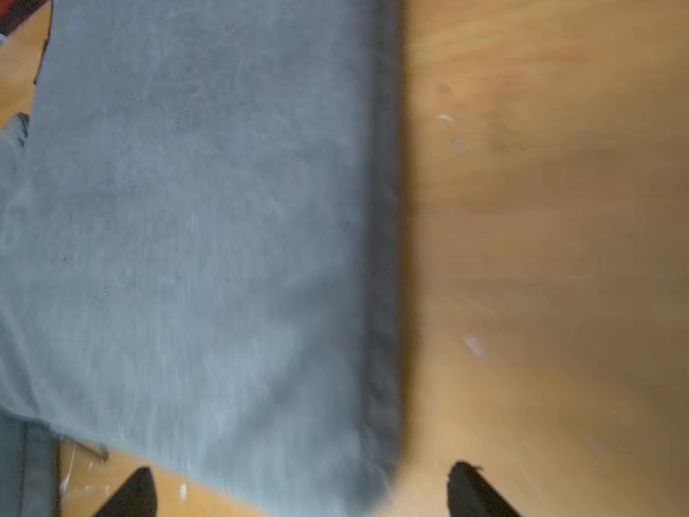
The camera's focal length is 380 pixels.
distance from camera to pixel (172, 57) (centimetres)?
It's roughly 18.5 cm from the lens.

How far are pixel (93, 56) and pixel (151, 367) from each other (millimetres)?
That's roughly 190 mm.

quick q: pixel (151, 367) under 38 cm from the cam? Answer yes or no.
yes

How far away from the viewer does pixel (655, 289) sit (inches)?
It's about 5.3 in away.

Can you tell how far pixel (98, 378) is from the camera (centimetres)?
It's about 17.7 cm away.

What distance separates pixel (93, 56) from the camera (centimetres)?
It's roughly 22.3 cm from the lens.

